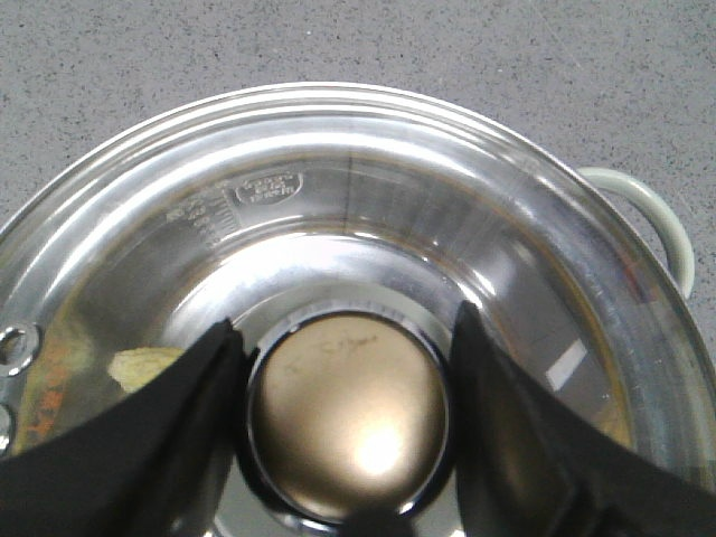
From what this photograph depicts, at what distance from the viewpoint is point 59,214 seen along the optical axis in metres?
0.187

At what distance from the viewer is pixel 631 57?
1.292 feet

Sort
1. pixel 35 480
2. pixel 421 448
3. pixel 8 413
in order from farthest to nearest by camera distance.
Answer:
1. pixel 8 413
2. pixel 421 448
3. pixel 35 480

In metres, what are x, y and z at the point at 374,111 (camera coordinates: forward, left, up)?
(0.207, -0.006, 0.050)

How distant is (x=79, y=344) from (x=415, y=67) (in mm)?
279

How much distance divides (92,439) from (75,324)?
0.136 metres

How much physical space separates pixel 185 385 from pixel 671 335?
6.38 inches

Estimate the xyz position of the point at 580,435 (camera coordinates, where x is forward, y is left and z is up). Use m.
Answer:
(0.080, -0.032, -0.028)

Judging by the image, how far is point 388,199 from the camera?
0.227 metres

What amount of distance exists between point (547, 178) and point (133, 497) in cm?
17.3

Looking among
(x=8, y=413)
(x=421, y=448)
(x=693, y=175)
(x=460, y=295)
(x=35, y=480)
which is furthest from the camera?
(x=693, y=175)

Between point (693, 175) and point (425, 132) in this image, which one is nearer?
point (425, 132)

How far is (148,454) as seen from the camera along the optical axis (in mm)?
71

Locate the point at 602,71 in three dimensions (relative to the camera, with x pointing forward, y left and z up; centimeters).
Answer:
(38.8, -17.1, 12.1)

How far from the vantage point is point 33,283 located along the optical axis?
18.2 centimetres

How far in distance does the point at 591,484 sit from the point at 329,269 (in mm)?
185

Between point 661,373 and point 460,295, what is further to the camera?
point 460,295

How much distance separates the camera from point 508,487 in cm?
8.7

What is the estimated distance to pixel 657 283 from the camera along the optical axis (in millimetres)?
188

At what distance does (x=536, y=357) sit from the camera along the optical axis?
21.4 cm

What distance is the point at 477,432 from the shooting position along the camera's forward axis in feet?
0.332

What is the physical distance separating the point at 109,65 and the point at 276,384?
1.098 ft

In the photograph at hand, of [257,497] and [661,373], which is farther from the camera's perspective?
[661,373]
